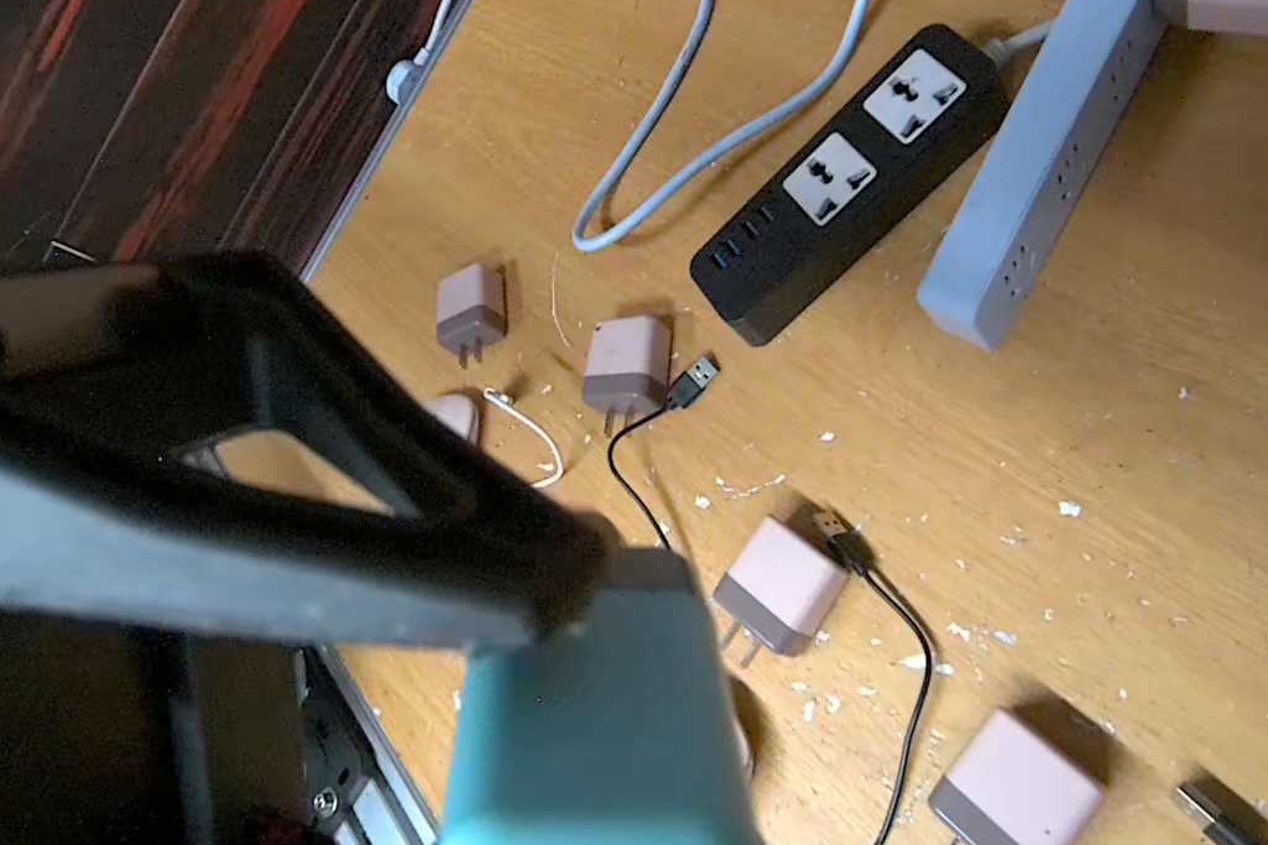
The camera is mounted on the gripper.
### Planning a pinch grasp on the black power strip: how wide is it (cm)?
5.5

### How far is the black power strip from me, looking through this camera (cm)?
37.7

